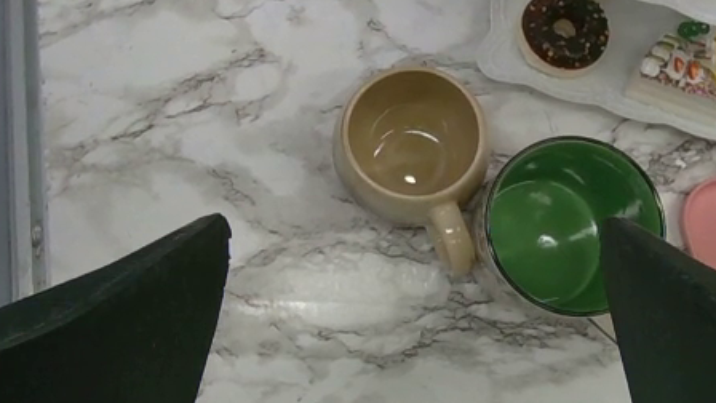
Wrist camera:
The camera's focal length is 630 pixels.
<question>If the photo is cropped starting at the lower edge, would the beige mug at x=409, y=139 be removed before the donut at x=566, y=31?</question>
<answer>Yes.</answer>
<question>Once the image is turned upside down by a half-turn rotation, is the donut at x=566, y=31 on the right or left of the beige mug at x=409, y=139?</question>
<answer>Left.</answer>
<question>After a quarter turn clockwise, is the beige mug at x=409, y=139 below or above the donut at x=566, y=31?</question>
<answer>Above.</answer>
